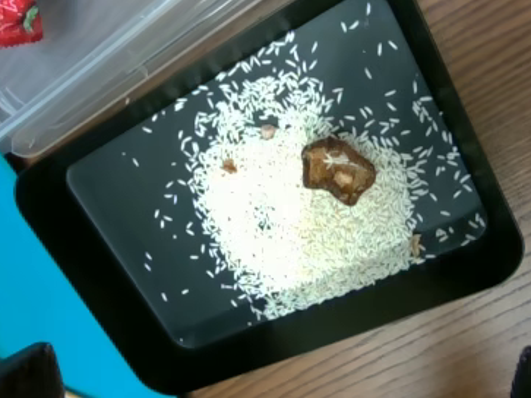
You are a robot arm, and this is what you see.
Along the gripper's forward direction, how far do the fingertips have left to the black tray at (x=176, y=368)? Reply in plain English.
I'd say 199 mm.
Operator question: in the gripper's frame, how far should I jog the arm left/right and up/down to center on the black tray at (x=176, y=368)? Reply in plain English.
It's 82 mm to the left and 194 mm down in the gripper's frame.
